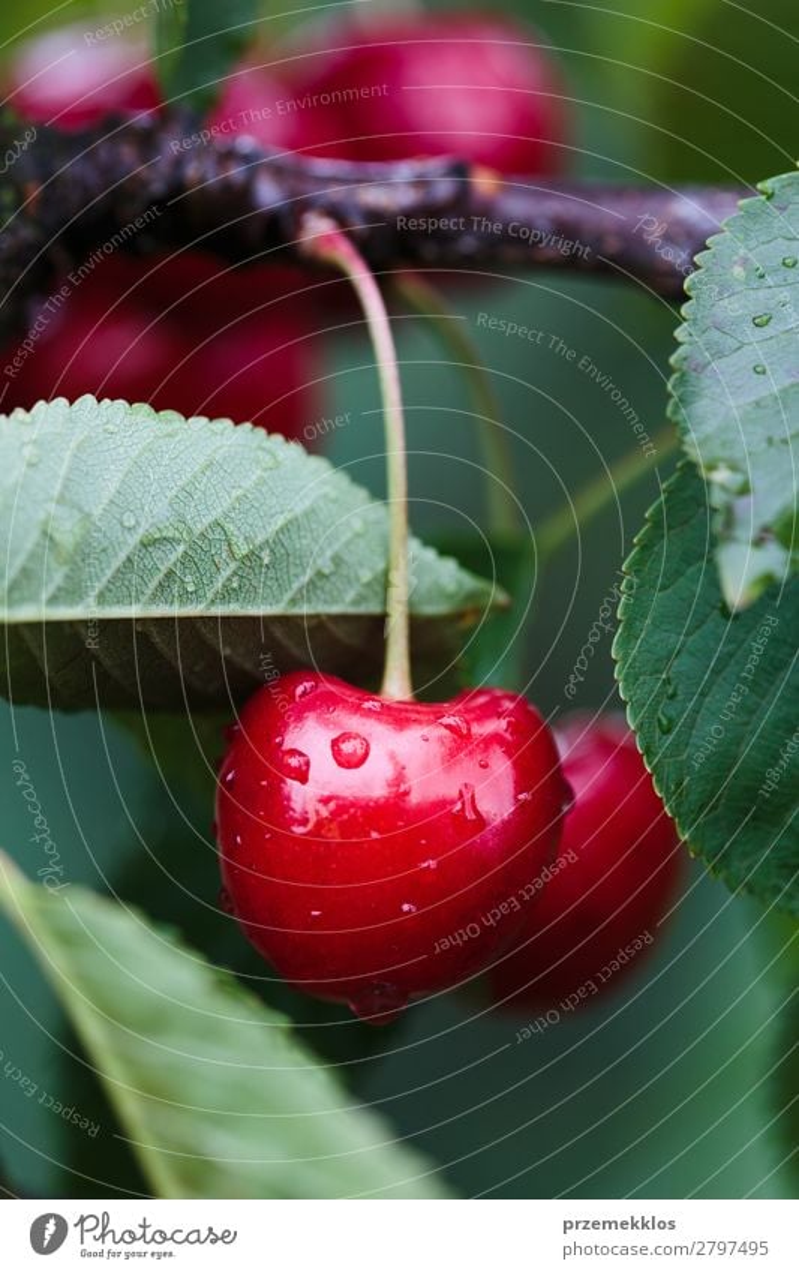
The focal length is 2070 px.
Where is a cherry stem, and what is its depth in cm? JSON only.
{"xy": [396, 459], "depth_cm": 14.2}
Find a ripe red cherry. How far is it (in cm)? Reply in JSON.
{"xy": [384, 834], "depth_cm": 13.0}
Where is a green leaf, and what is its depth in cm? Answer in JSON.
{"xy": [712, 699], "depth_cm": 13.8}
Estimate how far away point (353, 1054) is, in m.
0.187
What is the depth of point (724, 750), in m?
0.139
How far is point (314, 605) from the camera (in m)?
0.141
